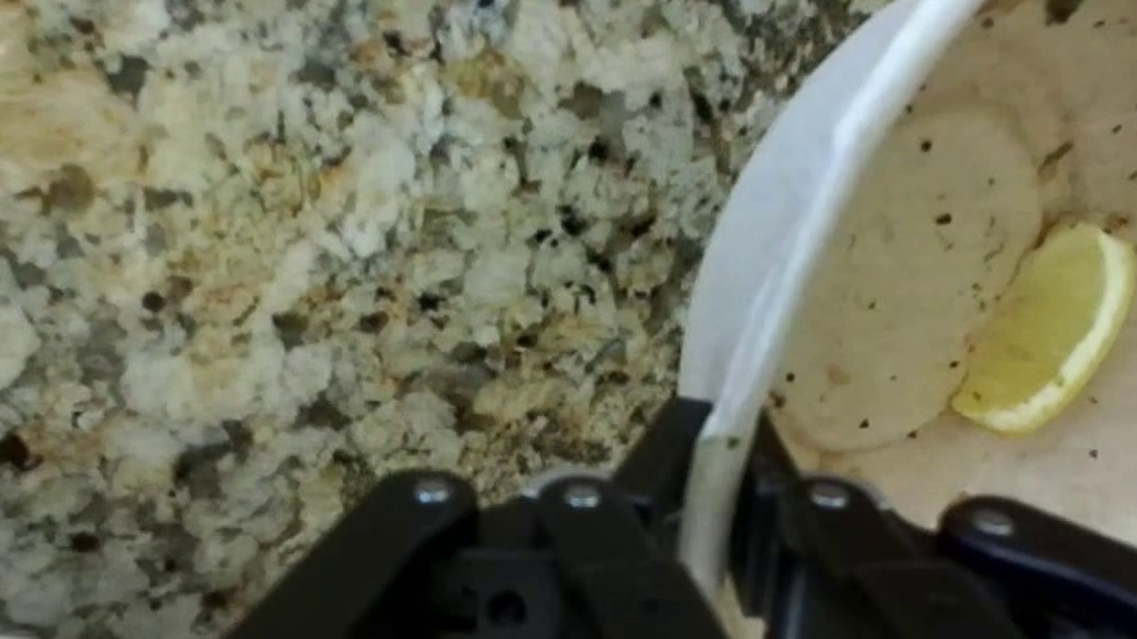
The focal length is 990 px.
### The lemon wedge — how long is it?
approx. 0.054 m

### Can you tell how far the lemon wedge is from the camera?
approx. 0.243 m

